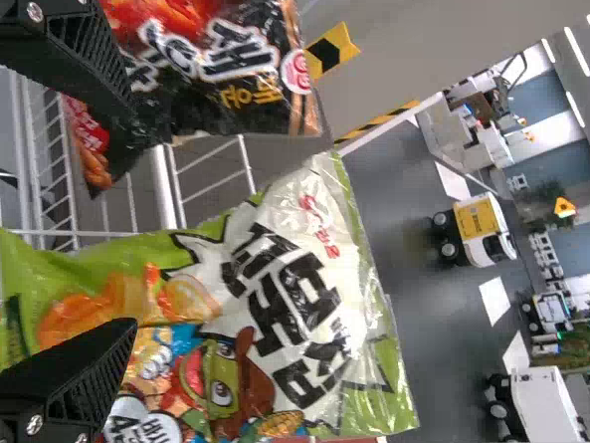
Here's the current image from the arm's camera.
The spot at pixel column 293, row 32 lies at roughly 23 centimetres from the camera.
The distance from the camera to the spot at pixel column 178, row 124 is 28 centimetres.
Measured from the camera, the spot at pixel column 172, row 358 is 21 centimetres away.
In camera coordinates, the spot at pixel column 324, row 260 has a depth of 22 centimetres.
The spot at pixel column 5, row 289 has a depth from the camera of 21 centimetres.
The depth of the spot at pixel column 126, row 121 is 26 centimetres.
